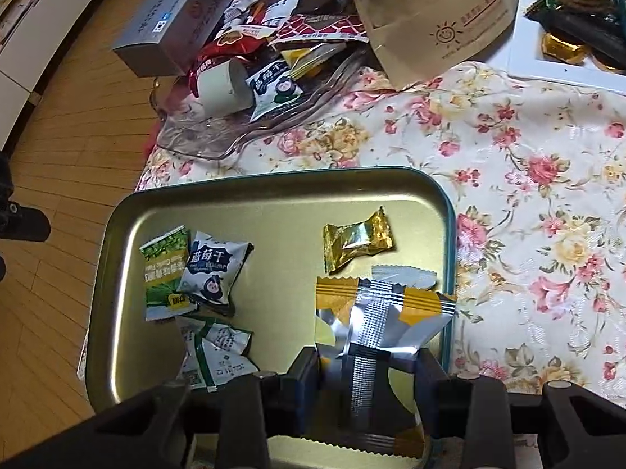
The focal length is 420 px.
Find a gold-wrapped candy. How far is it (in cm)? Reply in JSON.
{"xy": [357, 240], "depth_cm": 27.7}
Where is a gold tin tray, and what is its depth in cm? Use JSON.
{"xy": [268, 202], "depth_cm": 31.2}
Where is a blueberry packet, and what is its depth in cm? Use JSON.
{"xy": [212, 272], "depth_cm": 29.2}
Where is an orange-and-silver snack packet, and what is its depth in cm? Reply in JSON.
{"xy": [378, 323], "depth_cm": 13.3}
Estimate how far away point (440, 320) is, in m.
0.132
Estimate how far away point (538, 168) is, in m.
0.267
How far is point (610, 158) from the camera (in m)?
0.253
